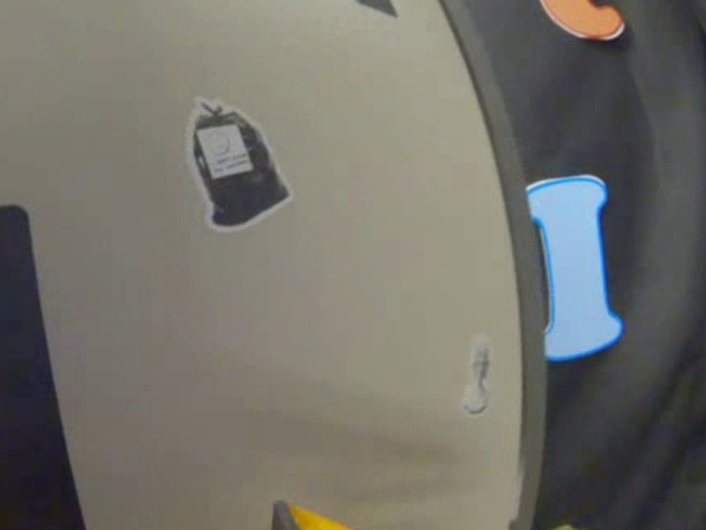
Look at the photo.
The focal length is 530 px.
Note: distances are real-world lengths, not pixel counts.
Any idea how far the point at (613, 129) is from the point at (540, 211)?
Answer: ~21.5cm
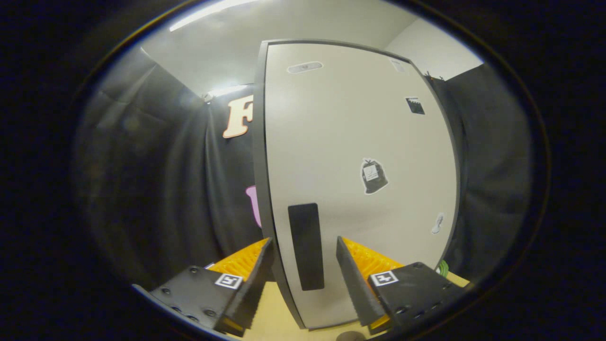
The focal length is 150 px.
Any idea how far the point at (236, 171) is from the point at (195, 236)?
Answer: ~46.2cm
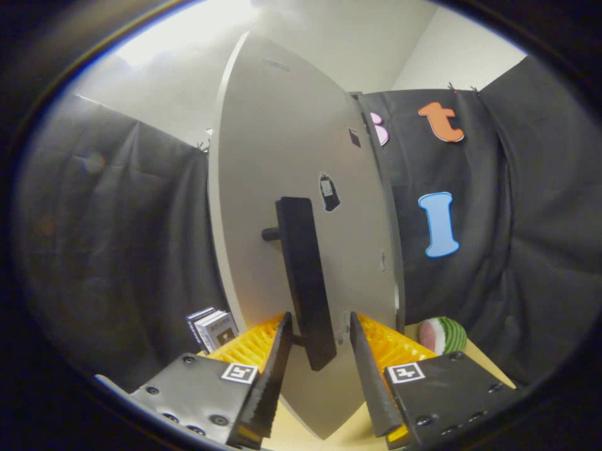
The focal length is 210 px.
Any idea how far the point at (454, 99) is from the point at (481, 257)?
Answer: ~90.0cm
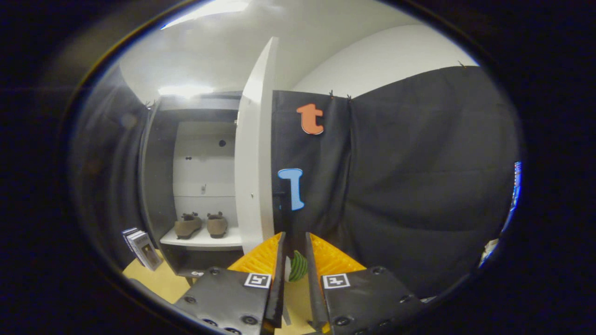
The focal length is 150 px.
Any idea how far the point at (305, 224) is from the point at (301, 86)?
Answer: ~217.9cm
